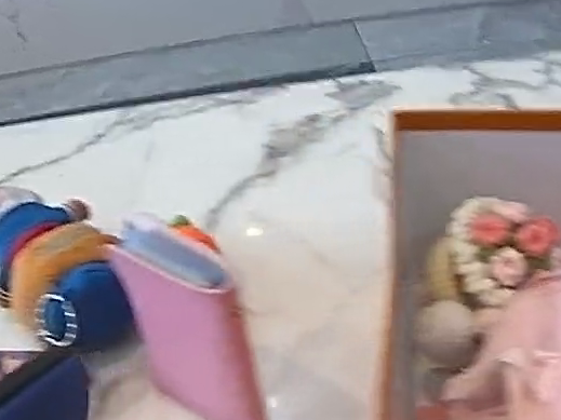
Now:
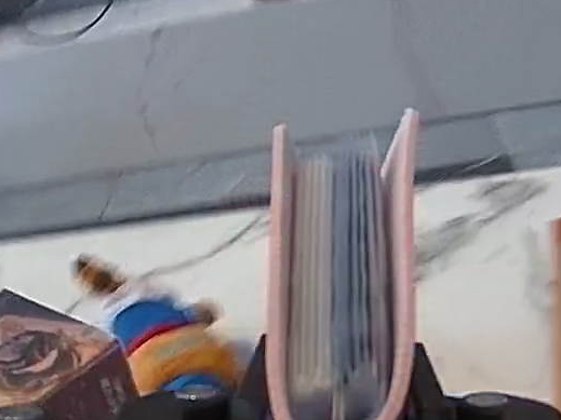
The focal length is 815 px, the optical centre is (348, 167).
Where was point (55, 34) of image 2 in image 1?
out of view
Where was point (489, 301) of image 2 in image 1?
[338, 194]
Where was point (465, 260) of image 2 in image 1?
[316, 155]
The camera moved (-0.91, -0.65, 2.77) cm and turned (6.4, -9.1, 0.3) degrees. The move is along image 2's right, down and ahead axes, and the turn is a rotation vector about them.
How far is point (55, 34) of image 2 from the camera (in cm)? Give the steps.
Match in image 1: out of view, so can't triangulate
Depth ≈ 163.3 cm
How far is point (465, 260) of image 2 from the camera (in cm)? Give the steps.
Match in image 1: (316, 155)
Lens distortion: small
With the camera's turn undone = (316, 155) rotated by (-6.4, 9.1, -0.3) degrees = (446, 247)
Disparity in x = 446 - 465 = -19 px
Pixels from centre = 446 - 348 = 98 px
Depth = (focal length * move right - pixels from centre * move ahead) / disparity = (815 * (-0.91) - 98 * 2.77) / (-19) = (-741.65 - 271.46) / (-19) = -1013.11 / (-19) = 53.3 cm
